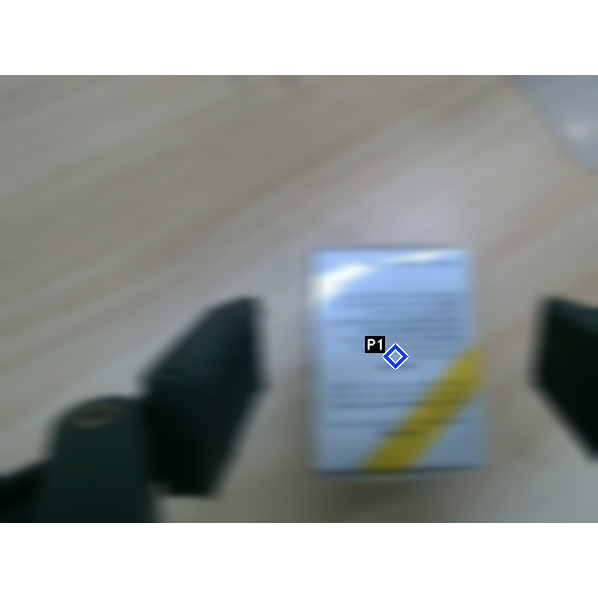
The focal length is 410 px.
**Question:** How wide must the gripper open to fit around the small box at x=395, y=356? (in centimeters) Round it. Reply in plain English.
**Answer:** 4cm

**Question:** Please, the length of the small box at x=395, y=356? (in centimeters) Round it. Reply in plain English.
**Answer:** My estimate is 6cm.

